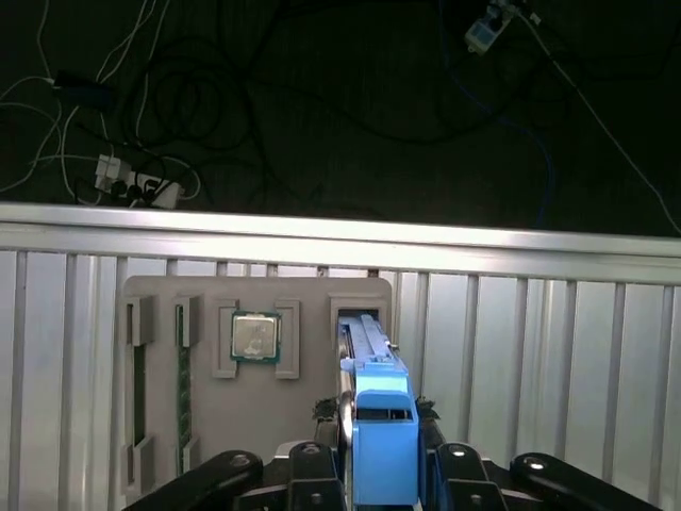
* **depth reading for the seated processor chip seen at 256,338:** 30.9 centimetres
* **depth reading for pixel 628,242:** 32.6 centimetres
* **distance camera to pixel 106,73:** 114.2 centimetres
